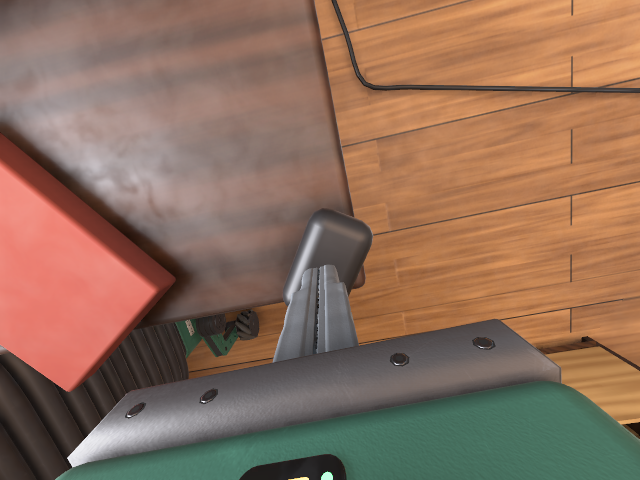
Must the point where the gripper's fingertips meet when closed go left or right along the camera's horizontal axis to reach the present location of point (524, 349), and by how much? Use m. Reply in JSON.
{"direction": "right", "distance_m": 0.044}

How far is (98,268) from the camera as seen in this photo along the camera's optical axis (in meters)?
0.22

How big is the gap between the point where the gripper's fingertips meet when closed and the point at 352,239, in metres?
0.04

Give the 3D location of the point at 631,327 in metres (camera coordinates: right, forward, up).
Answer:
(1.333, 1.062, -0.374)

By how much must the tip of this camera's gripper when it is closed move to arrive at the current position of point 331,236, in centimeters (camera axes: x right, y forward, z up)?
(0.7, 1.9, 3.4)

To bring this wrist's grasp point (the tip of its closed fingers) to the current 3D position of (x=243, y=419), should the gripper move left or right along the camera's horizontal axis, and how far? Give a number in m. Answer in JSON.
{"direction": "left", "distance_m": 0.019}

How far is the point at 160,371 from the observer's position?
66.6cm

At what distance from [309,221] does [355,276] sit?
2.44 inches

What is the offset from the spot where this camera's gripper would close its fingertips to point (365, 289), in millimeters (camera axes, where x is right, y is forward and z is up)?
(193, 879, -181)

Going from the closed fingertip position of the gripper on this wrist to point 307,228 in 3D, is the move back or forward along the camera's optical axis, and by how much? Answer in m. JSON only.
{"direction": "forward", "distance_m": 0.027}

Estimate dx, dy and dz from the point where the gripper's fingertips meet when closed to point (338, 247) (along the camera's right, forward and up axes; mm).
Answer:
(13, 21, 25)

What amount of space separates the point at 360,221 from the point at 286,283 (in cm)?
8.5

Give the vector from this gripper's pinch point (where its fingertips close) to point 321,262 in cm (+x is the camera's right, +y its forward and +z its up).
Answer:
(-0.1, 2.4, 1.2)

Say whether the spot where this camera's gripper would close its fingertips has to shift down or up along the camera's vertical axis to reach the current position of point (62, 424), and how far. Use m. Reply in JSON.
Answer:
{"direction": "down", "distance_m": 0.276}

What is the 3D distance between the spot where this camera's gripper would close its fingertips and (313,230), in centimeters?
4.5

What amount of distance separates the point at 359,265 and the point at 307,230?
0.176 feet

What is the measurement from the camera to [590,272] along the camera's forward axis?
101.4 cm

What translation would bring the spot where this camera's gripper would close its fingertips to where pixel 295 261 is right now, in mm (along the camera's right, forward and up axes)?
(-23, 33, 12)

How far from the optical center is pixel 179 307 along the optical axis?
0.854ft

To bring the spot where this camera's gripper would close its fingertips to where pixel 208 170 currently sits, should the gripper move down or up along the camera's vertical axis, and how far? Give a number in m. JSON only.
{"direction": "up", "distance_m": 0.095}
